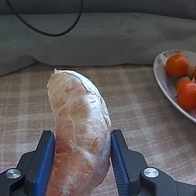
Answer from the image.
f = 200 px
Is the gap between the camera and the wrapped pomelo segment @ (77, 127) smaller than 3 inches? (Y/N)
N
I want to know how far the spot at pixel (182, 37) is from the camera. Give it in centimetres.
34.5 centimetres
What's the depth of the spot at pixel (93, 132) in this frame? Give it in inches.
4.3 inches
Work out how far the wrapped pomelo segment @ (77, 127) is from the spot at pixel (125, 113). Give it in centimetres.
15.1 centimetres
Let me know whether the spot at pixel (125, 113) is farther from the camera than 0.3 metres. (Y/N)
N
